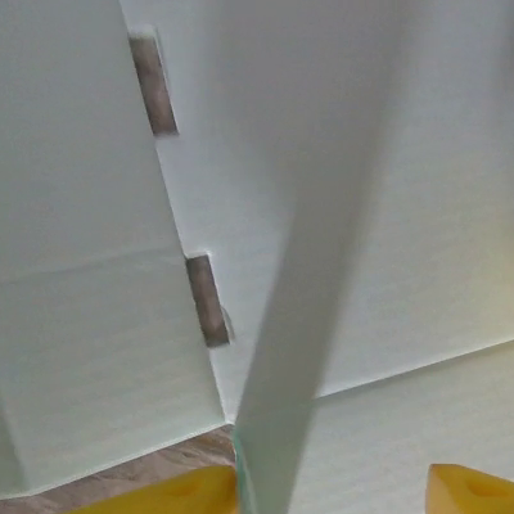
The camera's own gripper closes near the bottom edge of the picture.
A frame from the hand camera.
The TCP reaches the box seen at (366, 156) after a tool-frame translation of 0.8 centimeters to the right, 5.3 centimeters up and 4.8 centimeters forward.
